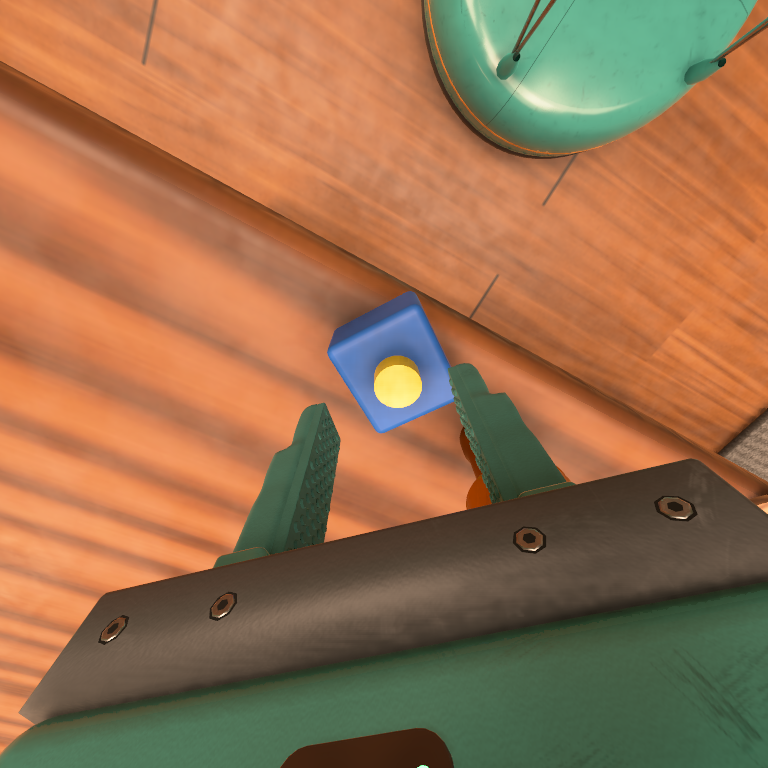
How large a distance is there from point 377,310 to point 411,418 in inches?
2.28

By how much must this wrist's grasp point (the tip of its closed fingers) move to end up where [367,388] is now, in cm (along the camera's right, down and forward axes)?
(-1.1, -0.7, 2.7)

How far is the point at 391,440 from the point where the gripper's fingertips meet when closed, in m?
0.088

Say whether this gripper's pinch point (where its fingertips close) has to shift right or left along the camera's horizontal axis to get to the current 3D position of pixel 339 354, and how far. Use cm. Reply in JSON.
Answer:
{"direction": "left", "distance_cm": 2.4}

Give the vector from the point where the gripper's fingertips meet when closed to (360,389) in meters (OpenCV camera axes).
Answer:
(-0.015, -0.006, 0.028)

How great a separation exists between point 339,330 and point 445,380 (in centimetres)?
6.1

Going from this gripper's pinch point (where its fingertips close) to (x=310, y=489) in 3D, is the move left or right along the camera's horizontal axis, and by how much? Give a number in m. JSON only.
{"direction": "left", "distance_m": 0.025}

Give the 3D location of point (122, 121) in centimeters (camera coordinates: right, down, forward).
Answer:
(-55.8, -56.0, 78.1)

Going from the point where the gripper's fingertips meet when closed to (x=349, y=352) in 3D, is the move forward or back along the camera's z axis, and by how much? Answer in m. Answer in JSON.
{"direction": "forward", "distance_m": 0.019}

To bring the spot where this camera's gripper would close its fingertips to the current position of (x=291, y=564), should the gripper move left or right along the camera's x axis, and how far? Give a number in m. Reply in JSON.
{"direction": "left", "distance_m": 0.019}

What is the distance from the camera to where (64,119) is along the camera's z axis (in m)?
0.163

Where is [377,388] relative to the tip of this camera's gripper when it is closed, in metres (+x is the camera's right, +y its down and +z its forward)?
(-0.006, -0.007, 0.014)

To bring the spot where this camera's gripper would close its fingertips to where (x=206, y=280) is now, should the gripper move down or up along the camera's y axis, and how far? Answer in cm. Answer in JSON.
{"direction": "up", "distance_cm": 6.3}

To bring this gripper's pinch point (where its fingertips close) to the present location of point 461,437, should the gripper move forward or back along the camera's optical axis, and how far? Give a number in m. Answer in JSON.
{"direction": "forward", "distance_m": 0.079}

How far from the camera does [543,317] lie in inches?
38.74

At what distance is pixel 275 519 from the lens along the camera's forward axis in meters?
0.094

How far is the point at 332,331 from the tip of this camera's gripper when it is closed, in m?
0.071

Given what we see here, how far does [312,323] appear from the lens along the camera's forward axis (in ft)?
0.660

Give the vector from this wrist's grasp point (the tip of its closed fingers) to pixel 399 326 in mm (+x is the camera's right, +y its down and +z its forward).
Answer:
(4, -35, 14)

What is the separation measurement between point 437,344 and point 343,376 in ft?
0.156
